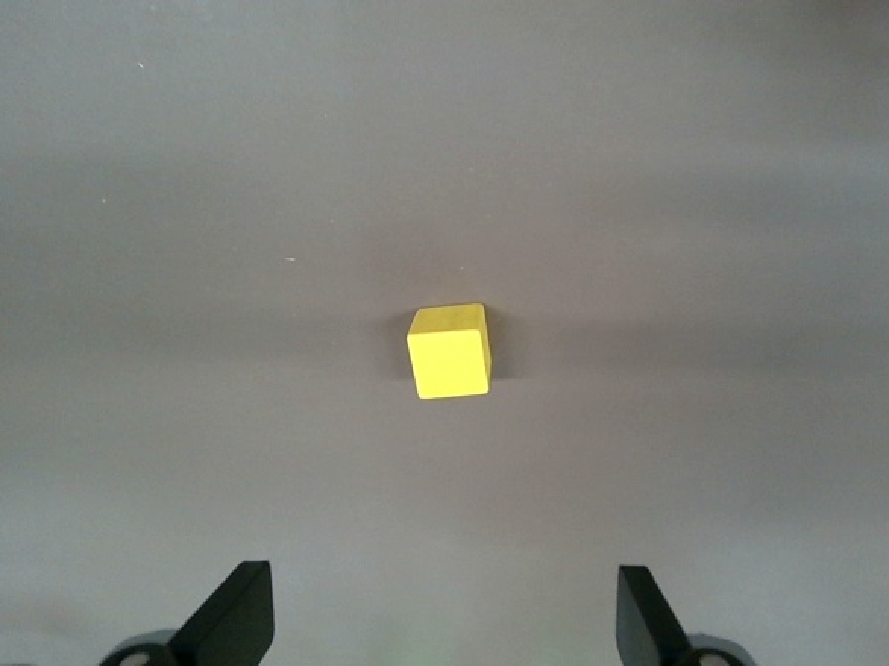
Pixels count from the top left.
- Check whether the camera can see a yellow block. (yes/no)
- Yes
